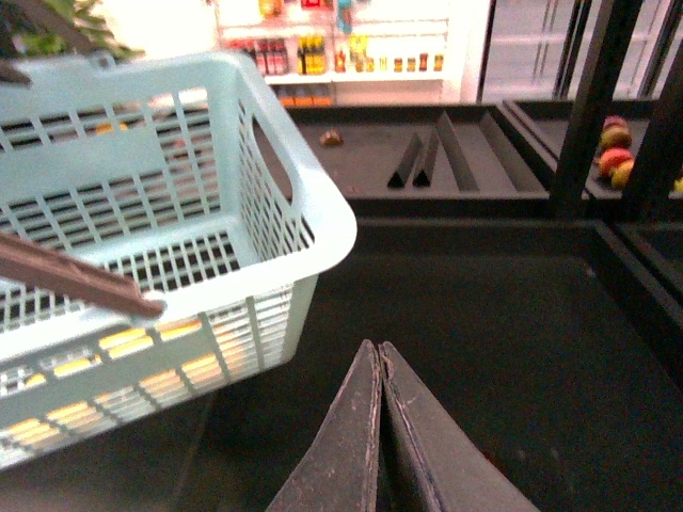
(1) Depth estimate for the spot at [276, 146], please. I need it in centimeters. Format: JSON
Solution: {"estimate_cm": 32.8}
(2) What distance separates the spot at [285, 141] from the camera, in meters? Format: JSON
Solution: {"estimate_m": 0.319}
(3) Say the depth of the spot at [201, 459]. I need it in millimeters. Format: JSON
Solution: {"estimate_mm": 482}
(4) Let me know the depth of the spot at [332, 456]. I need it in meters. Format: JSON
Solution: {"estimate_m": 0.065}
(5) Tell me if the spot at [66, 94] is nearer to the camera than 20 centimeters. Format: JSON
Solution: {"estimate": false}
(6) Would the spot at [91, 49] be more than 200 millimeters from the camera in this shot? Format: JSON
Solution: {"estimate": true}
